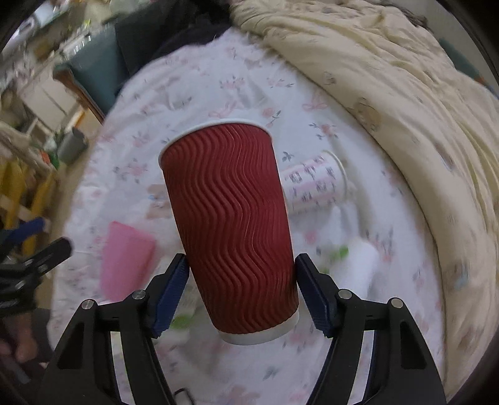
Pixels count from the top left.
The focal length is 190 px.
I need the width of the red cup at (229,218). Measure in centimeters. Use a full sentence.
From the image, the width of the red cup at (229,218) is estimated at 6.0 cm.
